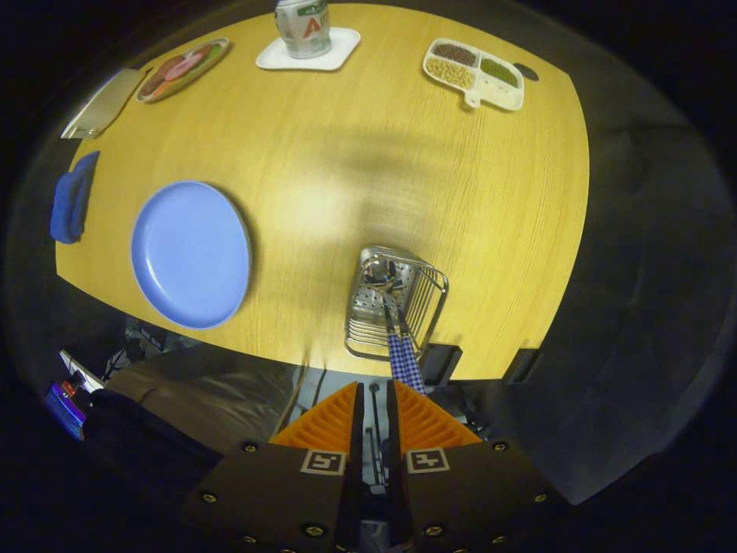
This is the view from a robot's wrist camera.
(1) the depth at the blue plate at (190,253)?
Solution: About 27.5 cm.
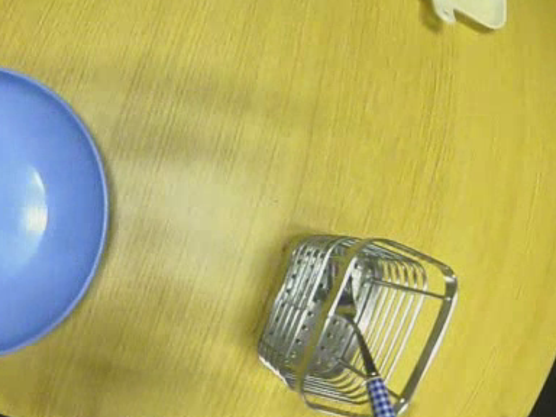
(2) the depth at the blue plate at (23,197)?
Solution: About 28.0 cm.
